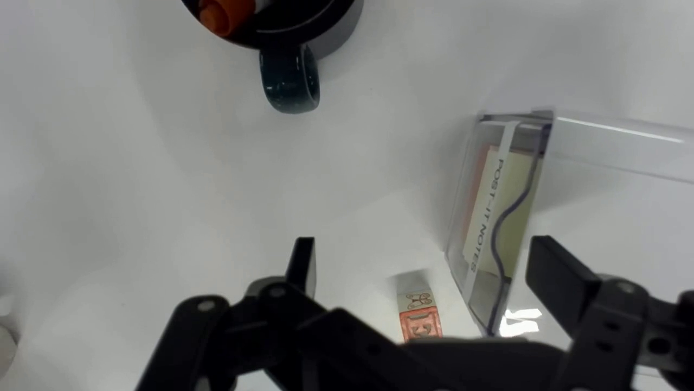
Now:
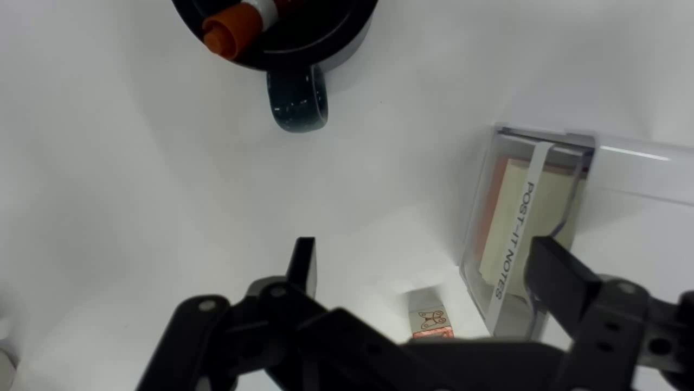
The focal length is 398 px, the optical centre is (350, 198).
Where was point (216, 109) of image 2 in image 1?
[214, 95]
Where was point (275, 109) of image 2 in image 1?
[267, 88]
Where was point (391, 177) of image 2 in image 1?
[379, 163]
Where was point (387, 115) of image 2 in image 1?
[376, 103]
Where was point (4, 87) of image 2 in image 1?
[14, 71]
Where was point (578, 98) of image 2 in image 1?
[558, 88]
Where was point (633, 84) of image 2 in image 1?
[610, 76]
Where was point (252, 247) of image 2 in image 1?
[246, 229]
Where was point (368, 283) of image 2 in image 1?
[357, 266]
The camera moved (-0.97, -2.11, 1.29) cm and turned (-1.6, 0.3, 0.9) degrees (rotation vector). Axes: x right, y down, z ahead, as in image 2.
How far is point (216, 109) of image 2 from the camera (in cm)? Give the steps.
In image 1: (214, 95)
Lens distortion: small
Without the rotation = (214, 95) rotated by (1.6, -0.3, -0.9) degrees = (209, 85)
Shift in y = 85 - 109 = -24 px
Pixels from centre = 85 - 198 = -113 px
Depth = (focal length * move down - pixels from centre * move ahead) / shift = (398 * (-2.11) - (-113) * 1.29) / (-24) = (-839.78 - (-145.77)) / (-24) = -694.01 / (-24) = 28.9 cm
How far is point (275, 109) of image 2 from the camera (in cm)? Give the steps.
In image 1: (267, 88)
Lens distortion: small
Without the rotation = (267, 88) rotated by (1.6, -0.3, -0.9) degrees = (262, 77)
Shift in y = 77 - 109 = -32 px
Pixels from centre = 77 - 198 = -121 px
Depth = (focal length * move down - pixels from centre * move ahead) / shift = (398 * (-2.11) - (-121) * 1.29) / (-32) = (-839.78 - (-156.09)) / (-32) = -683.69 / (-32) = 21.4 cm
